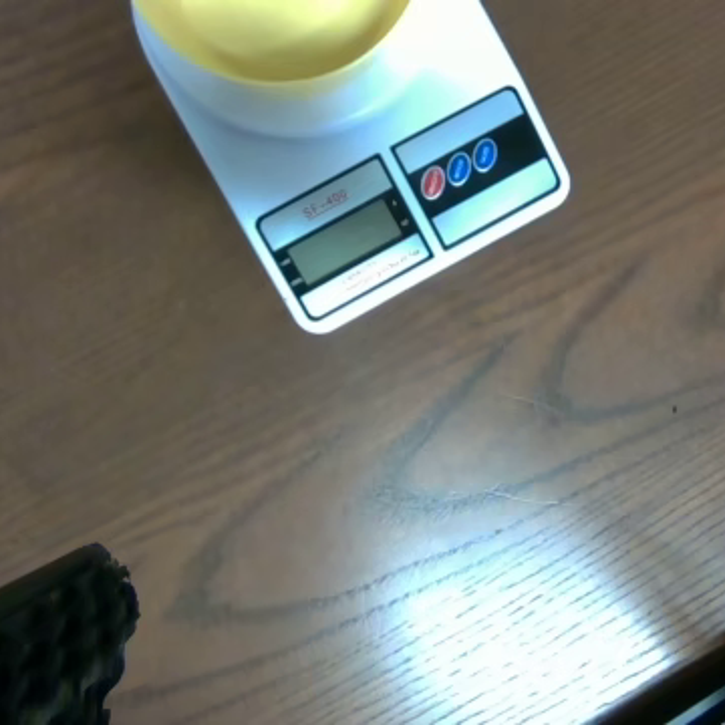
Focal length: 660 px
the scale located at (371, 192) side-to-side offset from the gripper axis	0.033 metres left
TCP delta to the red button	0.004 metres left / 0.013 metres up / 0.250 metres forward
